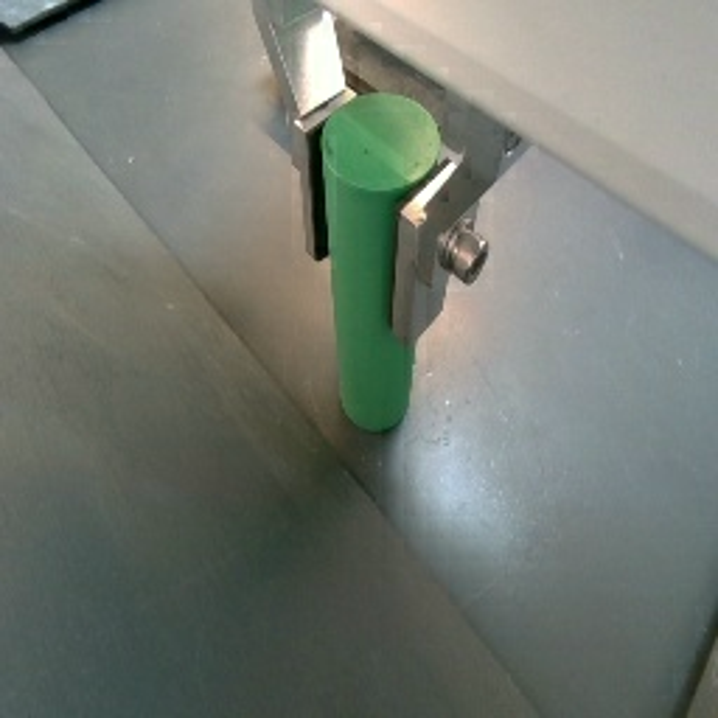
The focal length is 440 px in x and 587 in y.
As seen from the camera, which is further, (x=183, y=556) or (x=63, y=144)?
(x=63, y=144)

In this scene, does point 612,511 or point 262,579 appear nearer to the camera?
point 262,579

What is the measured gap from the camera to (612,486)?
0.590ft

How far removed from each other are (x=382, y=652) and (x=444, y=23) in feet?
0.372

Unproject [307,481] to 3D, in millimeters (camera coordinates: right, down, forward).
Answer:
(-15, 32, 153)

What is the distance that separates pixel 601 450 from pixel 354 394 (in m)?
0.108

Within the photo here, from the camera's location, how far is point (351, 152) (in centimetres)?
12.1

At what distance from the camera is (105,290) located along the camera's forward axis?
0.169 metres

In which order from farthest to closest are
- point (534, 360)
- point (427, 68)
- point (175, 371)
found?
point (534, 360), point (175, 371), point (427, 68)

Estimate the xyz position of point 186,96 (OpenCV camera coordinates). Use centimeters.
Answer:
(-11.4, -13.7, 30.3)

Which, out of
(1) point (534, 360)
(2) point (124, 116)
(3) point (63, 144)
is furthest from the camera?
(2) point (124, 116)

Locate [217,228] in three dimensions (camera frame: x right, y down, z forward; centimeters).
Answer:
(-7.6, -5.5, 24.8)

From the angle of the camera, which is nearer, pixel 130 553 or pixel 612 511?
pixel 130 553

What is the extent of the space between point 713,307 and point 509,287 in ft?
0.330

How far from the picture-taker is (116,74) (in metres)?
0.316

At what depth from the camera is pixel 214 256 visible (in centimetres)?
23.9

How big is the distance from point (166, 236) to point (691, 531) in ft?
0.885

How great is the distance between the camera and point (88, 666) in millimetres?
82

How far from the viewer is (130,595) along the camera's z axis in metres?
0.094

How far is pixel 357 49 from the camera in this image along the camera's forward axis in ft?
1.014

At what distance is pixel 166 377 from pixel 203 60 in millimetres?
245

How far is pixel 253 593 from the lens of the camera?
0.363 ft

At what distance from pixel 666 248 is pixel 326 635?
235mm
